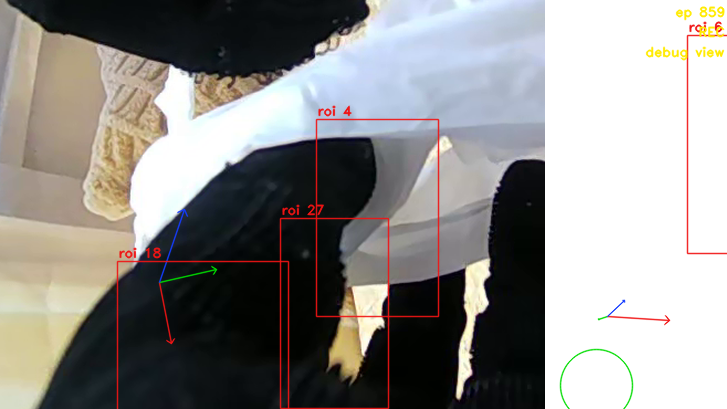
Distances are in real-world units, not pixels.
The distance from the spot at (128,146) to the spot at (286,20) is 31.9 centimeters.
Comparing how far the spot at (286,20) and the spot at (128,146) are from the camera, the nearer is the spot at (286,20).
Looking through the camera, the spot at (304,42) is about 11.4 centimeters away.
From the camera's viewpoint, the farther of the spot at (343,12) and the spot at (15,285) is the spot at (15,285).
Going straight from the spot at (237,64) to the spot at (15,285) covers 30.0 centimeters.
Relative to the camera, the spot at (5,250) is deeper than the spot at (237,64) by 25.9 centimeters.
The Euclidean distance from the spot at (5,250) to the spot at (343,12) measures 31.4 centimeters.
